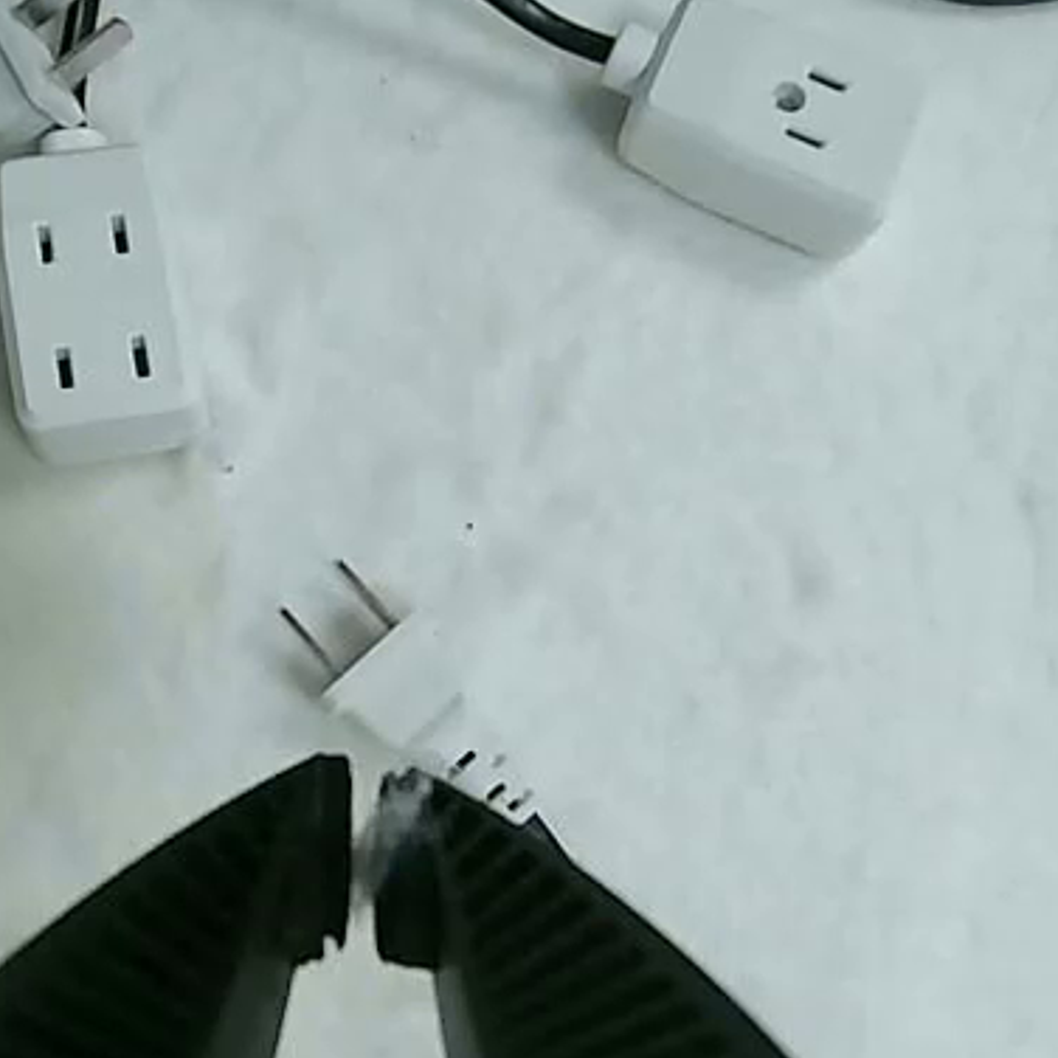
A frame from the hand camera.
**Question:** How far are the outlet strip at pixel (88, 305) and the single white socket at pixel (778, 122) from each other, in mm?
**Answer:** 121 millimeters

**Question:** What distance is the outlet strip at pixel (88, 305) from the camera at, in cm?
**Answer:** 20.5 centimeters

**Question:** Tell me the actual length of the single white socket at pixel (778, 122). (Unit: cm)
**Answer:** 4.7 centimeters

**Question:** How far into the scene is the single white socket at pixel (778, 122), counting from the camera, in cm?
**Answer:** 22.1 centimeters

